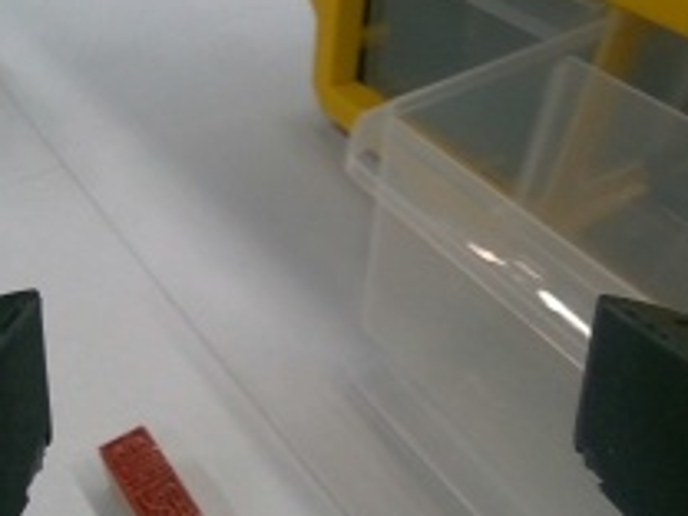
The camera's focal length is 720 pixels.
Prompt: Which is closer: the open drawer seen at (640, 216), the block seen at (153, 501)?
Response: the block

Prompt: What is the distance between the block seen at (153, 501) and the open drawer seen at (640, 216), measured point to point?
Response: roughly 6.2 inches

Prompt: Report the depth value at point (147, 21).
Response: roughly 17.1 inches

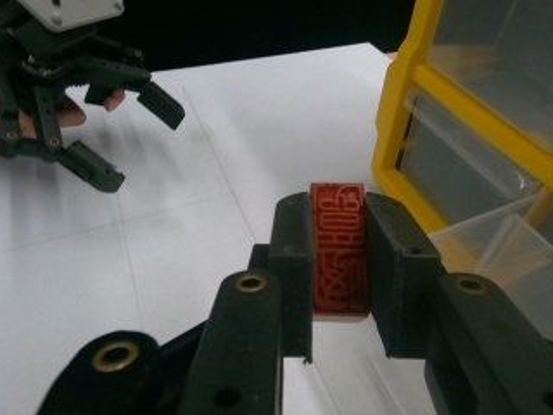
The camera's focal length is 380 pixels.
Prompt: Which is closer: point (315, 363), the red block seen at (337, 251)?
Response: the red block seen at (337, 251)

Prompt: What is the distance between point (82, 303) and the red block seen at (337, 251), measured point to point?
Response: roughly 8.9 inches

Prompt: Report the depth value at point (517, 127).
Response: roughly 7.6 inches

